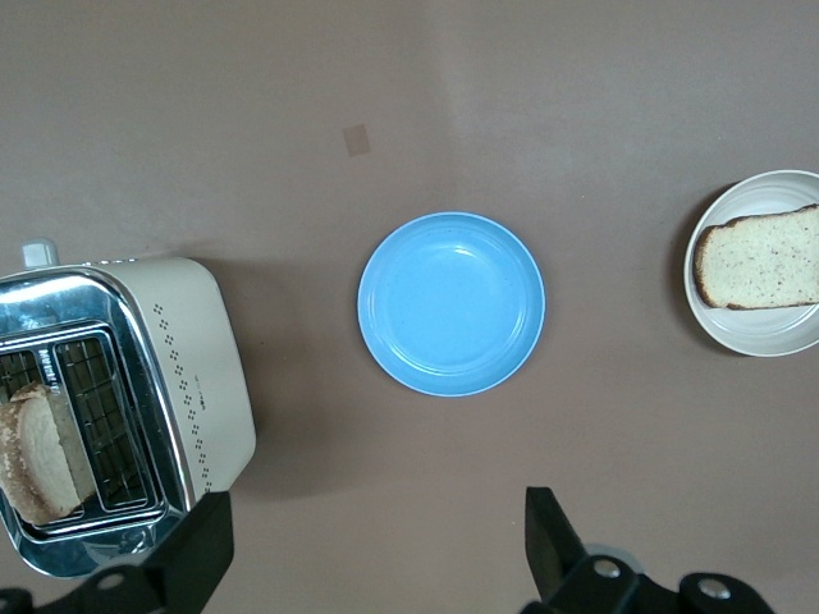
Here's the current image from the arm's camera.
The camera defines the axes x forward, y right, z down. What's the position of the toaster relative to it in centimeters?
Answer:
[37.0, -21.3, 2.0]
where is the bread slice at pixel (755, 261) relative to the camera? answer as x, y, z in centimeters, using x forward, y right, z down.
Answer:
[52.7, 36.7, -5.4]
